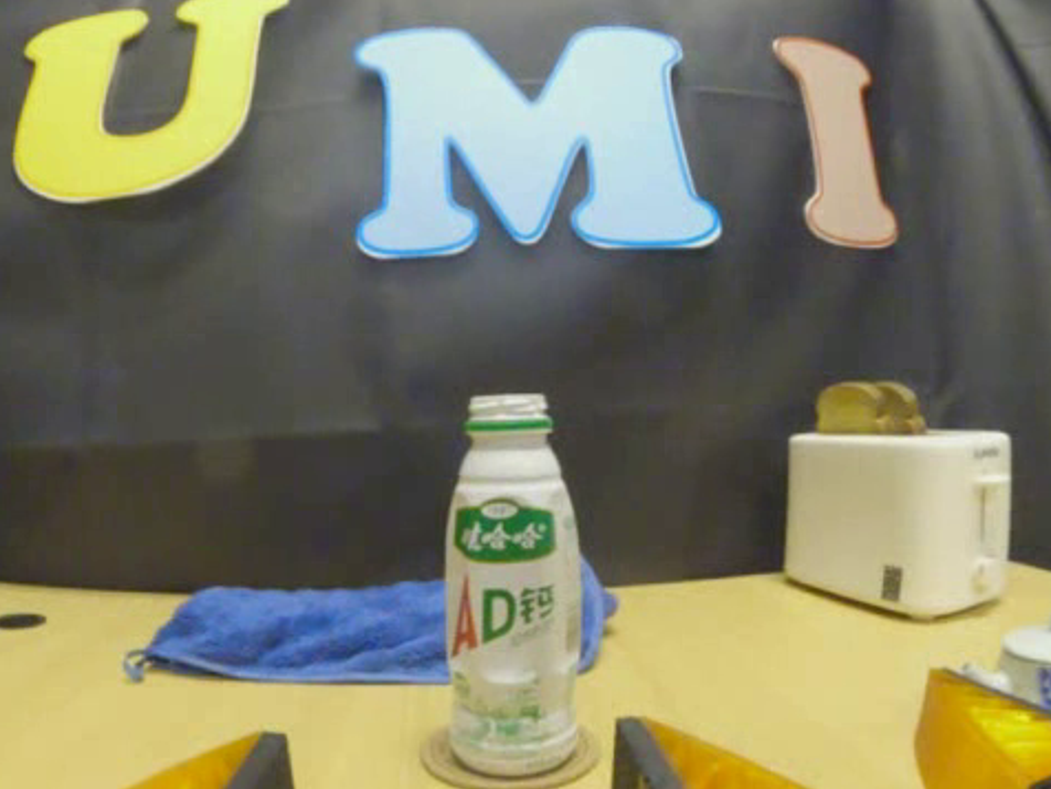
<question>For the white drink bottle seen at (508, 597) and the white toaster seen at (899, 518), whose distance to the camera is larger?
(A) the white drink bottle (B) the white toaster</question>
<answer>B</answer>
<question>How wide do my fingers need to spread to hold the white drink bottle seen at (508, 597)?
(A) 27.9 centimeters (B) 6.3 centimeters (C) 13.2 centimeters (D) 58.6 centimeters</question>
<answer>B</answer>
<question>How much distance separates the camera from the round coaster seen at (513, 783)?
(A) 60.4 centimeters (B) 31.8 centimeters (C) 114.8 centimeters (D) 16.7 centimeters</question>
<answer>B</answer>
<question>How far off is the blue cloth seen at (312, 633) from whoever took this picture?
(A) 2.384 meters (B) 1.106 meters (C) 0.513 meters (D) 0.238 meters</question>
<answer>C</answer>
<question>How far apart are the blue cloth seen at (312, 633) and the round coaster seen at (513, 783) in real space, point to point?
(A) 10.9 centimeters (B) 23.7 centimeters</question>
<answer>B</answer>
